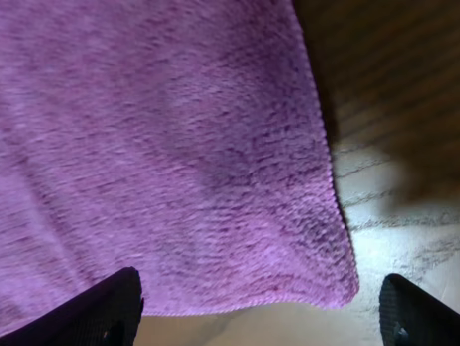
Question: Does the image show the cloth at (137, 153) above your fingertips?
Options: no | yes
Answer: yes

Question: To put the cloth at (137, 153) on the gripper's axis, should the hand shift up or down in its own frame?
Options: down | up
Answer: up

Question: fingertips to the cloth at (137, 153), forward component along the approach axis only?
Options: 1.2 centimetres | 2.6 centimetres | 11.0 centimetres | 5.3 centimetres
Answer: 5.3 centimetres

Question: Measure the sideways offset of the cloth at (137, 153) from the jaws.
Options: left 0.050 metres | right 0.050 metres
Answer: left 0.050 metres

